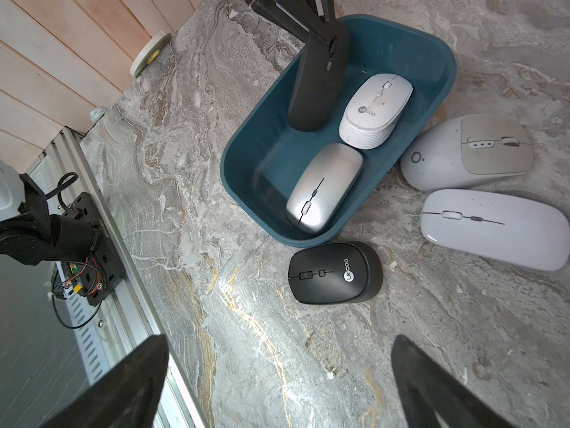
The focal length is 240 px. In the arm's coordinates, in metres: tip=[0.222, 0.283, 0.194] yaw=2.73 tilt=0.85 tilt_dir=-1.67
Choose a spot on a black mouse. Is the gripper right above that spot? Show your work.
Black mouse: at (334, 272)
Where the gripper would land: (337, 319)
Gap right in the picture ≈ 0.004 m
Gap up in the picture ≈ 0.042 m
Picture right, in the arm's axes = (cos(yaw), sin(yaw)) = (cos(2.73), sin(2.73)) = (-0.916, 0.400)
Picture up, in the arm's axes = (-sin(yaw), cos(yaw)) = (-0.400, -0.916)
Move = gap right × picture right + gap up × picture up = 0.004 × (-0.916, 0.400) + 0.042 × (-0.400, -0.916) = (-0.020, -0.037) m
New position = tip + move = (0.222, 0.283) + (-0.020, -0.037) = (0.202, 0.246) m
Length of the move = √((-0.020)² + (-0.037)²) = 0.042 m
Lined up (within 0.02 m)? 0.042 ≥ 0.02, so no
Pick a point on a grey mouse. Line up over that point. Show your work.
Grey mouse: at (332, 171)
Where the gripper would land: (337, 319)
Gap right in the picture ≈ 0.008 m, ignoring height (the point only appears left of the landing spot because of the viewpoint)
Gap up in the picture ≈ 0.150 m
Picture right, in the arm's axes = (cos(yaw), sin(yaw)) = (cos(2.73), sin(2.73)) = (-0.916, 0.400)
Picture up, in the arm's axes = (-sin(yaw), cos(yaw)) = (-0.400, -0.916)
Move = gap right × picture right + gap up × picture up = 0.008 × (-0.916, 0.400) + 0.150 × (-0.400, -0.916) = (-0.067, -0.134) m
New position = tip + move = (0.222, 0.283) + (-0.067, -0.134) = (0.155, 0.149) m
Length of the move = √((-0.067)² + (-0.134)²) = 0.150 m
Lined up before moving (within 0.02 m)? 0.150 ≥ 0.02, so no
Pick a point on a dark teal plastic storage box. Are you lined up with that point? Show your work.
Dark teal plastic storage box: at (268, 155)
Where the gripper would land: (337, 319)
Gap right in the picture ≈ -0.080 m
Gap up in the picture ≈ 0.195 m
Picture right, in the arm's axes = (cos(yaw), sin(yaw)) = (cos(2.73), sin(2.73)) = (-0.916, 0.400)
Picture up, in the arm's axes = (-sin(yaw), cos(yaw)) = (-0.400, -0.916)
Move = gap right × picture right + gap up × picture up = -0.080 × (-0.916, 0.400) + 0.195 × (-0.400, -0.916) = (-0.005, -0.211) m
New position = tip + move = (0.222, 0.283) + (-0.005, -0.211) = (0.217, 0.072) m
Length of the move = √((-0.005)² + (-0.211)²) = 0.211 m
Lined up (within 0.02 m)? 0.211 ≥ 0.02, so no
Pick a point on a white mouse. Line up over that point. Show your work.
White mouse: at (505, 228)
Where the gripper would land: (337, 319)
Gap right in the picture ≈ 0.153 m
Gap up in the picture ≈ 0.074 m
Picture right, in the arm's axes = (cos(yaw), sin(yaw)) = (cos(2.73), sin(2.73)) = (-0.916, 0.400)
Picture up, in the arm's axes = (-sin(yaw), cos(yaw)) = (-0.400, -0.916)
Move = gap right × picture right + gap up × picture up = 0.153 × (-0.916, 0.400) + 0.074 × (-0.400, -0.916) = (-0.170, -0.007) m
New position = tip + move = (0.222, 0.283) + (-0.170, -0.007) = (0.052, 0.276) m
Length of the move = √((-0.170)² + (-0.007)²) = 0.170 m
Lined up before moving (within 0.02 m)? 0.170 ≥ 0.02, so no
